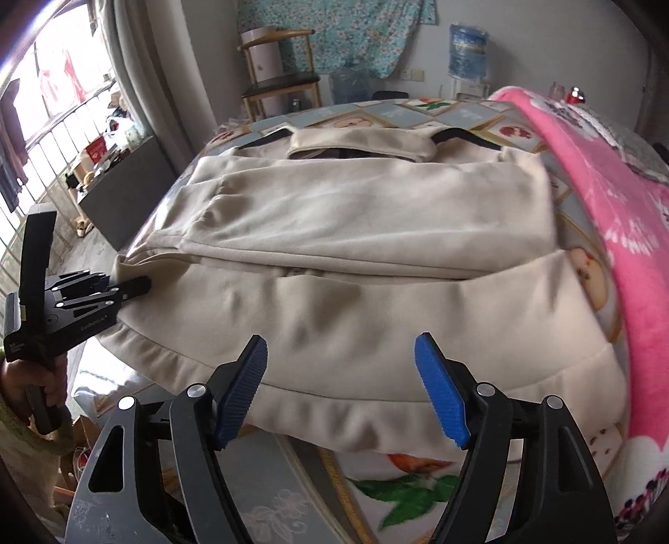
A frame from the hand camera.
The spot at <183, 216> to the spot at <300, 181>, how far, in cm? About 15.1 cm.
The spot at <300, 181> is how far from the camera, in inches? The depth is 11.2 in.
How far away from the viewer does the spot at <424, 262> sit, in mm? Roughly 182 mm.
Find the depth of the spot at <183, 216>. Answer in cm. I'd say 26.7 cm.
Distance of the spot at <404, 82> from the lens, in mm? It's 1421 mm away.
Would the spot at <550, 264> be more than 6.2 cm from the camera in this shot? yep
